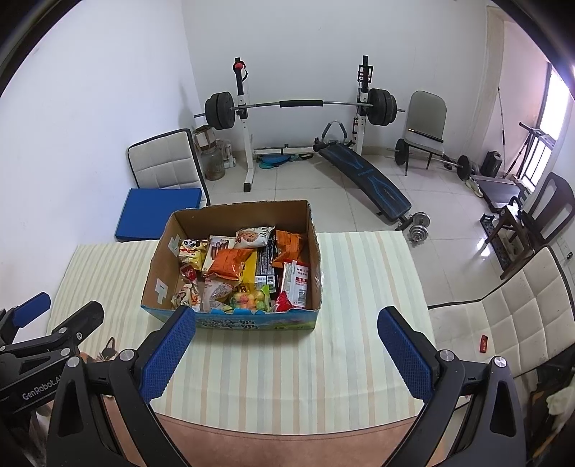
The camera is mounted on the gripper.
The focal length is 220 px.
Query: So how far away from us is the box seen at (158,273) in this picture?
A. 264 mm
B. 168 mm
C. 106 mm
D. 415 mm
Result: D
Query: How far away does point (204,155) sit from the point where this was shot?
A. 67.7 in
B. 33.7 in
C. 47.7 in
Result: A
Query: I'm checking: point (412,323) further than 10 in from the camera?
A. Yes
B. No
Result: A
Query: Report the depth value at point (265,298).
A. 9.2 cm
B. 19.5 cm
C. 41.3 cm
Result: C
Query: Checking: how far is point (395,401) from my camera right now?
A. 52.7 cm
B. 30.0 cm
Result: B
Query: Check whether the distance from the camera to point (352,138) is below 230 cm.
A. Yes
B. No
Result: A
